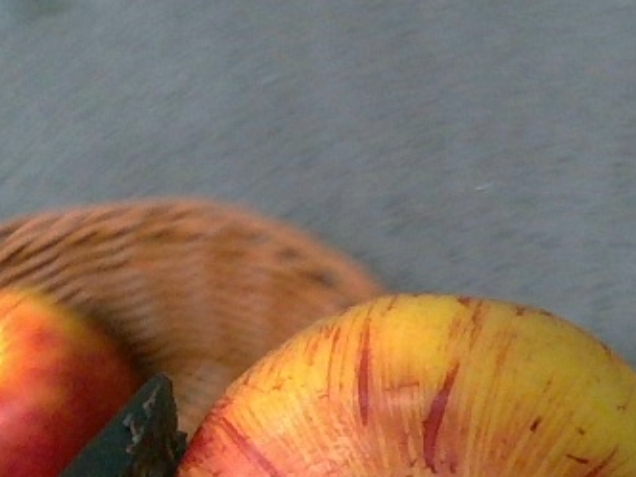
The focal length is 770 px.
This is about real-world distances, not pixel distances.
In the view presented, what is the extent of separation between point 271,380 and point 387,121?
289 millimetres

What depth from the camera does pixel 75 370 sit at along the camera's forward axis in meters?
0.23

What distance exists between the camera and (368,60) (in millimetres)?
391

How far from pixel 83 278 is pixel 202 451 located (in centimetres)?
20.1

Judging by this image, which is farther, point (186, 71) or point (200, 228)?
point (186, 71)

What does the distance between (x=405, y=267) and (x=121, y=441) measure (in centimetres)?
23.8

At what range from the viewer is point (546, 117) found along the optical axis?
1.135ft

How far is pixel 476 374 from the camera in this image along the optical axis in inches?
3.08

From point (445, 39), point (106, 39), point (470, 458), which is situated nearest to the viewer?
point (470, 458)

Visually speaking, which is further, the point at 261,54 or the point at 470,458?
the point at 261,54

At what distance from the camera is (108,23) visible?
454mm

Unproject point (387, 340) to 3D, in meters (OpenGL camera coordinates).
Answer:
(0.008, -0.011, -0.082)

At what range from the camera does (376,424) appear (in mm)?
78

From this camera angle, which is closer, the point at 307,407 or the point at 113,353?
the point at 307,407

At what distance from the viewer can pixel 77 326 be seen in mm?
244

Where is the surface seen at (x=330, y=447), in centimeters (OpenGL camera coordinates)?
(0.1, -2.1, -7.8)

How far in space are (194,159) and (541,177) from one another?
0.535 ft

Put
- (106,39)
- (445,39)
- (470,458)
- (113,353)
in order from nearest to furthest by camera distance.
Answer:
(470,458) < (113,353) < (445,39) < (106,39)

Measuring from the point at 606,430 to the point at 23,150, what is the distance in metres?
0.38

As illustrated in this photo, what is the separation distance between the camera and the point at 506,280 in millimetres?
302

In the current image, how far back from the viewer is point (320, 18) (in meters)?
0.42

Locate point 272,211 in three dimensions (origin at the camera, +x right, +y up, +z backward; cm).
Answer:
(-2.0, 1.2, -34.4)

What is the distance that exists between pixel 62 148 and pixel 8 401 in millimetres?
204
